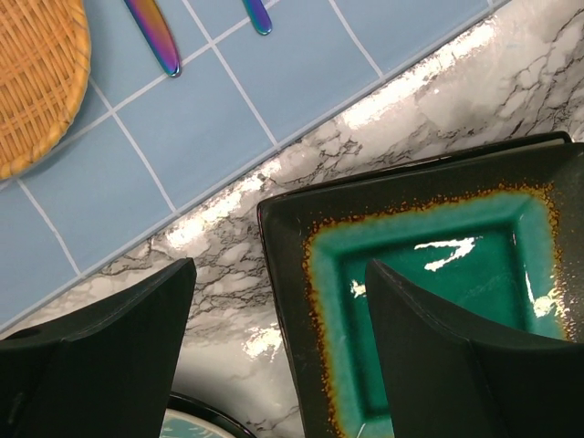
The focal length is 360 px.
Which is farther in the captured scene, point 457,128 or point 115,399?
point 457,128

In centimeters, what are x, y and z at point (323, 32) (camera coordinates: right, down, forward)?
(1.9, -12.7, 23.7)

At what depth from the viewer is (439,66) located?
242 mm

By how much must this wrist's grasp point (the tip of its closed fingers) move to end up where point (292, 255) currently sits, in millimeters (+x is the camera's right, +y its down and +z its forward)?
(5, 2, 79)

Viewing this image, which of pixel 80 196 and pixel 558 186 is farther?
pixel 80 196

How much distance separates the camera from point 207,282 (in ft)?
0.850

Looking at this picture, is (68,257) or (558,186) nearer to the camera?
(558,186)

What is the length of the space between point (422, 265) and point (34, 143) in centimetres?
26.3

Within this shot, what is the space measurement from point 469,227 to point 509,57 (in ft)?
0.397

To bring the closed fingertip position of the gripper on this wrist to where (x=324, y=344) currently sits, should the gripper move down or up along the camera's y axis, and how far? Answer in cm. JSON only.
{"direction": "down", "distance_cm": 6.1}

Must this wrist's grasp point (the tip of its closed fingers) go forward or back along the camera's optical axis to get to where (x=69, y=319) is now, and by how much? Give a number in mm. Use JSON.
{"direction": "back", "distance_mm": 63}

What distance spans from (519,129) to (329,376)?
0.215 meters

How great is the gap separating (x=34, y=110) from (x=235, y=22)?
142 mm

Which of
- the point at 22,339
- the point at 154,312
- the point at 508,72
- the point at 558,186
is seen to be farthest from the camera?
the point at 508,72

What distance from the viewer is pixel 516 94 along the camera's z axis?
24.5 cm

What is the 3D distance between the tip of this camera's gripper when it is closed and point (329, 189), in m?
0.087

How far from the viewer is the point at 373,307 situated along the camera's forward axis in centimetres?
13.8

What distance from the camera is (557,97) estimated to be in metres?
0.245

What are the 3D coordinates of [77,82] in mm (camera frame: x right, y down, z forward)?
(-134, -87, 217)

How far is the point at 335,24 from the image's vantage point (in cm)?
23.6

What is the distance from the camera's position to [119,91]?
240mm

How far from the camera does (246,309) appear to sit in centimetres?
26.2

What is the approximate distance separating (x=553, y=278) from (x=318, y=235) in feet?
0.518

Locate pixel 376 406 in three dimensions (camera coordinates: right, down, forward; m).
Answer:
(0.056, 0.126, 0.244)

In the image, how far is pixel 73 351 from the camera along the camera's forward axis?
69 mm

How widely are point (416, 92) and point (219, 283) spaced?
0.632 feet

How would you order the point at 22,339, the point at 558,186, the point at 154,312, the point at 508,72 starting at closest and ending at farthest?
the point at 22,339
the point at 154,312
the point at 558,186
the point at 508,72
